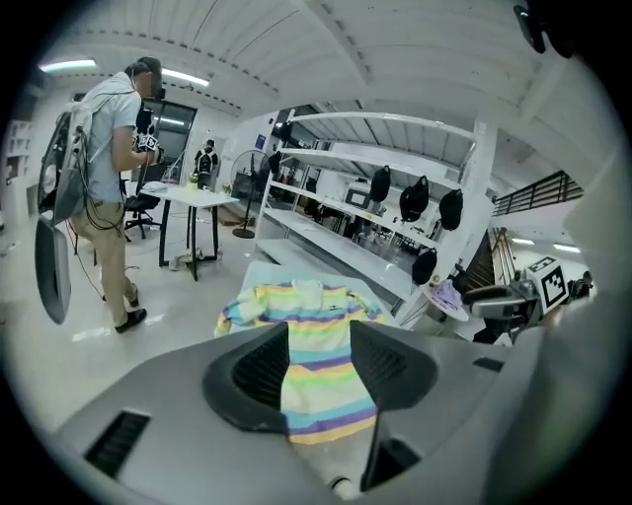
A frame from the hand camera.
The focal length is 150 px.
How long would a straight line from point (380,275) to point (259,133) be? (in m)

5.28 metres

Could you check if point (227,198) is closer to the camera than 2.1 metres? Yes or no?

yes

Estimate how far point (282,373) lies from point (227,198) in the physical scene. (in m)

1.58 metres

